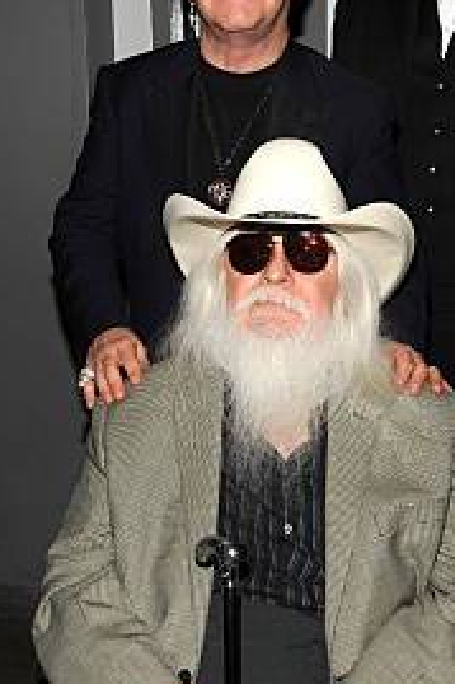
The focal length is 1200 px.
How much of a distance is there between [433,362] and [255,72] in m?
0.94

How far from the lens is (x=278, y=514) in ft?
7.25

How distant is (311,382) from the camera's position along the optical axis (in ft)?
7.26

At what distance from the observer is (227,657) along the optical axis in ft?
5.93

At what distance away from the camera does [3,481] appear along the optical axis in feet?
14.3

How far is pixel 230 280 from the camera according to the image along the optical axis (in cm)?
225

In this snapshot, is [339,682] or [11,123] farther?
[11,123]

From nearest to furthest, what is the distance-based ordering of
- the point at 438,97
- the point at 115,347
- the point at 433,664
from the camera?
the point at 433,664 < the point at 115,347 < the point at 438,97

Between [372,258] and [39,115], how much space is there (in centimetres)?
199

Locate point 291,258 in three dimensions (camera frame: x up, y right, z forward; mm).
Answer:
(149, 116, 2202)

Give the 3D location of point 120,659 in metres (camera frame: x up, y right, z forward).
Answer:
(-0.54, -0.19, 2.02)

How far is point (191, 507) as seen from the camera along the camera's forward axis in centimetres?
219

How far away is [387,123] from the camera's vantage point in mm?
2805

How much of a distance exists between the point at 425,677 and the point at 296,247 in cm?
80

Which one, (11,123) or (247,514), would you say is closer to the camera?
(247,514)

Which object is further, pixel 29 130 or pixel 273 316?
pixel 29 130

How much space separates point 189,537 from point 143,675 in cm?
28

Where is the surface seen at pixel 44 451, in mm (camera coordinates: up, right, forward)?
(-390, -647, 4294)

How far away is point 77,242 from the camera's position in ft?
9.32

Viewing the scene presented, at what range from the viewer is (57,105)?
4.06 meters

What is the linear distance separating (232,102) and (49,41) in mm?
1469

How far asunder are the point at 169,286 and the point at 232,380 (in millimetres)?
599

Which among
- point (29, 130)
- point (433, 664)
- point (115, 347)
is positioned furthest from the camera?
point (29, 130)
